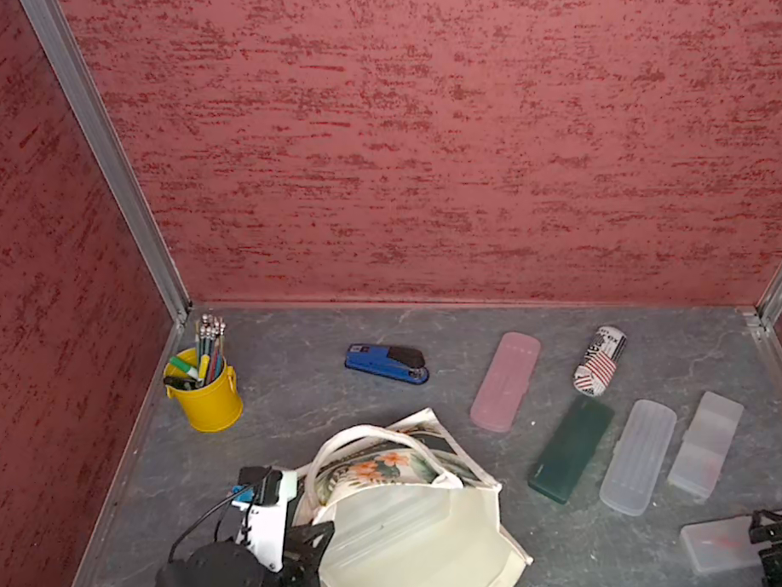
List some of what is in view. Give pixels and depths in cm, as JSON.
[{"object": "green pencil case", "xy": [573, 446], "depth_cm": 103.3}, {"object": "yellow pen cup", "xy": [199, 375], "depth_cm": 98.8}]
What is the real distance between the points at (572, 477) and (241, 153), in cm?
75.1
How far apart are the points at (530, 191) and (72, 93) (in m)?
0.71
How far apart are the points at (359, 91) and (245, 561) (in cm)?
70.9
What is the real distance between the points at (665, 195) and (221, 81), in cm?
73.5
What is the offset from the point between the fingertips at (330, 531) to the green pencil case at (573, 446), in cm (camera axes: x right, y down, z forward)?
33.7, -4.3, 36.6
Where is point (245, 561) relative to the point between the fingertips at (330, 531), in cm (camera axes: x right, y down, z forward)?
-3.0, -2.7, -18.9
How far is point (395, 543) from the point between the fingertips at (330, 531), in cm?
22.6
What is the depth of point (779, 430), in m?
1.06
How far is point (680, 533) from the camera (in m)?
0.92
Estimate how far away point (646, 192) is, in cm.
105.3
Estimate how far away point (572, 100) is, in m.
0.93
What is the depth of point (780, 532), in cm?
76.7
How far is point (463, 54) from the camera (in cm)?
87.2
